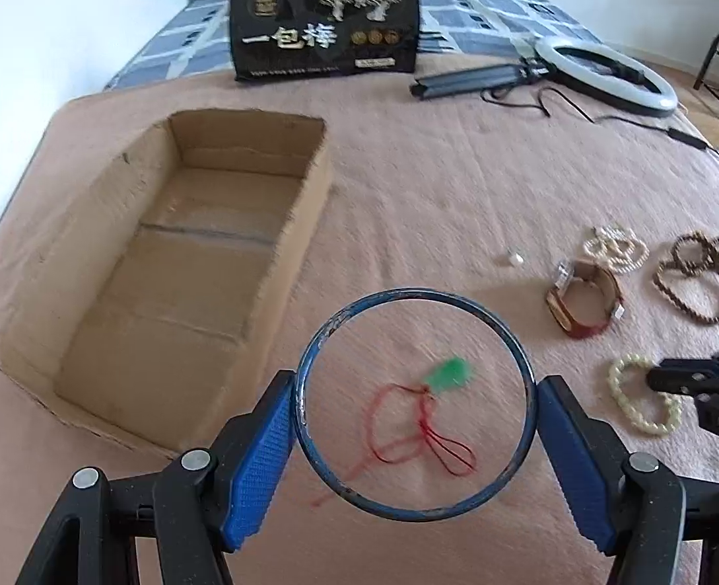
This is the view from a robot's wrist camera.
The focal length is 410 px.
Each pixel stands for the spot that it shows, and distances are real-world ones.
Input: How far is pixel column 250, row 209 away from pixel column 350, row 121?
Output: about 6.6 in
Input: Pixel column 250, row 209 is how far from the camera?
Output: about 13.2 in
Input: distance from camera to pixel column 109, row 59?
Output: about 22.7 in
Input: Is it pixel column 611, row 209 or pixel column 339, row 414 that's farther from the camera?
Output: pixel column 611, row 209
